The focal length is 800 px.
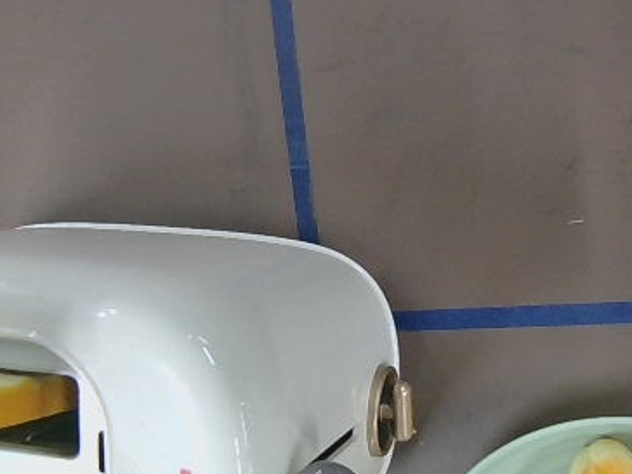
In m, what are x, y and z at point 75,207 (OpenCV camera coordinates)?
(-0.128, -0.015, 0.455)

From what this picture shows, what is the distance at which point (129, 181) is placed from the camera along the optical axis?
0.444 m

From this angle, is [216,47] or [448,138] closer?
[448,138]

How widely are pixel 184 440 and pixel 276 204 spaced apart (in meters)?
0.180

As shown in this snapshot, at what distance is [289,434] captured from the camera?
0.289 m

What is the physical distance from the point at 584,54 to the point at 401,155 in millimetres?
99

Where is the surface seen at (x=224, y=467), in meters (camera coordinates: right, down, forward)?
(-0.030, 0.075, 0.261)

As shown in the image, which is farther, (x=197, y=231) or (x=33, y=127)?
(x=33, y=127)

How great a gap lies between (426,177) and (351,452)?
0.459 feet

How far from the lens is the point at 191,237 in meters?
0.412

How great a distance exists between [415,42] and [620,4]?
0.097m

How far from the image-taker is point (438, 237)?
0.399 metres

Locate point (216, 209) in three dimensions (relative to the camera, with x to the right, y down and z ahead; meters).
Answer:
(-0.051, -0.014, 0.432)

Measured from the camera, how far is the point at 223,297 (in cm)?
29.4

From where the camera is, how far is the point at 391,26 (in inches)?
15.60

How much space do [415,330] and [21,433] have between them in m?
0.190

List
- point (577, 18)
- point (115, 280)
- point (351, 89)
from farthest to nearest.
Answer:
point (351, 89)
point (577, 18)
point (115, 280)

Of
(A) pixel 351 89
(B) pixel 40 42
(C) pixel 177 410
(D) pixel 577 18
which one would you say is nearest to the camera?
(C) pixel 177 410

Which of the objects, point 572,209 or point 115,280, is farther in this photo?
point 572,209

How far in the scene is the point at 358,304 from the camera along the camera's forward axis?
0.381 metres

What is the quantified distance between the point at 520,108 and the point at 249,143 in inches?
5.44

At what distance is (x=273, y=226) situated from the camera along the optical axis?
424 mm

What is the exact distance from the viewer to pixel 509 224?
0.388 m
